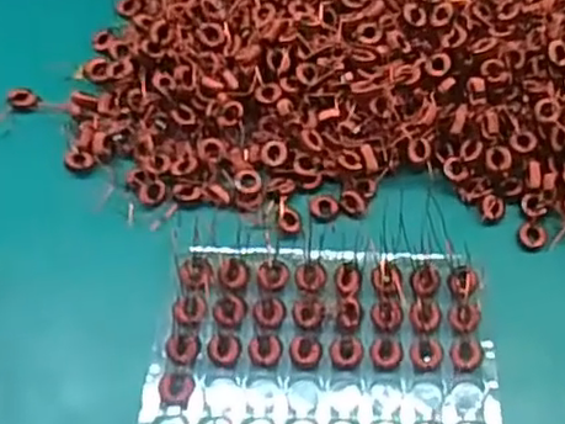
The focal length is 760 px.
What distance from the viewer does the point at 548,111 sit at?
68.9cm

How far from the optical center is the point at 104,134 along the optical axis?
30.34 inches

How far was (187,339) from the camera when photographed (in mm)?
666

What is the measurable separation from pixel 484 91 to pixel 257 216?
24.4 centimetres

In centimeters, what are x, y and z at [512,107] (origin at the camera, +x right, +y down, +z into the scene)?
(22.1, -10.0, 70.6)

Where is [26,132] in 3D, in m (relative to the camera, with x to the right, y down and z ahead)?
(-0.252, -0.081, 0.804)

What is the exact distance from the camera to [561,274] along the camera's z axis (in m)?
0.680

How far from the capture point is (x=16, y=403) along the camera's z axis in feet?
2.150

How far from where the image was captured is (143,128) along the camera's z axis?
76.7 cm

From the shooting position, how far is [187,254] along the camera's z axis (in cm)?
69.3

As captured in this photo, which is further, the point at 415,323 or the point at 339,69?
the point at 339,69

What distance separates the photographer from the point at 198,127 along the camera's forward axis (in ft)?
2.481

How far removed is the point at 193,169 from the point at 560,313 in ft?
1.201

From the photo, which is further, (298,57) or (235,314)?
(298,57)

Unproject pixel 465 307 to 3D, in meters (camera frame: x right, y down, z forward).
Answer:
(0.160, 0.083, 0.658)

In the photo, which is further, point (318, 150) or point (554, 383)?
point (318, 150)

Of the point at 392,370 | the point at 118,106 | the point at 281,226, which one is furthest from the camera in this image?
the point at 118,106

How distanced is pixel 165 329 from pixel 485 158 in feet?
1.066

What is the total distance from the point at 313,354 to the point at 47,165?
32.5cm

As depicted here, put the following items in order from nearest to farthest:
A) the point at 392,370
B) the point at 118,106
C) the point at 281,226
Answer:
1. the point at 392,370
2. the point at 281,226
3. the point at 118,106

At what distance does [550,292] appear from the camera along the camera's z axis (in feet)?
2.200

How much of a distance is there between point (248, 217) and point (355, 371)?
180 mm

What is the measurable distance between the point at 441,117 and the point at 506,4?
0.129m
